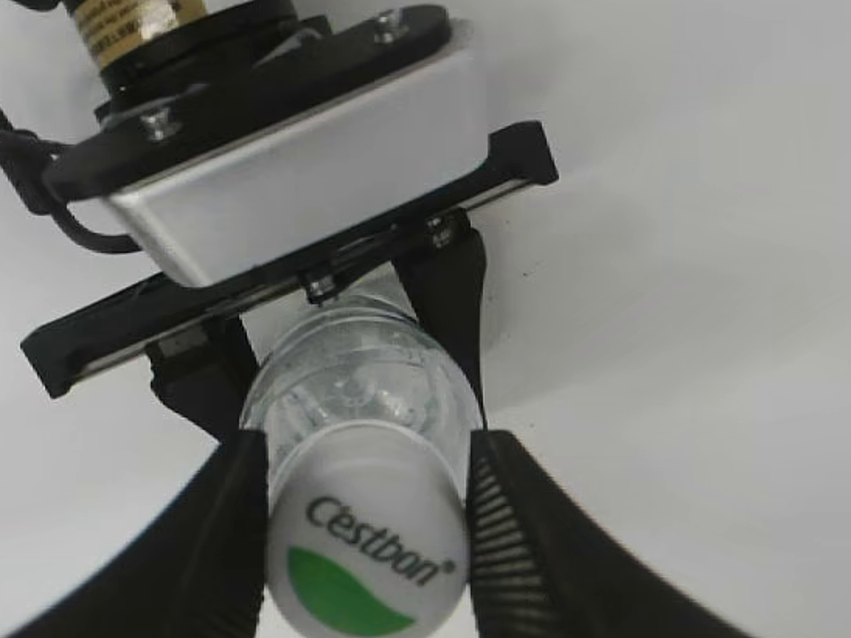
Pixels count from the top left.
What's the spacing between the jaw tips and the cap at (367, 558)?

21 millimeters

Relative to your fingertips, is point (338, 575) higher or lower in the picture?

lower

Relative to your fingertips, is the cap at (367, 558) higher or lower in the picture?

lower

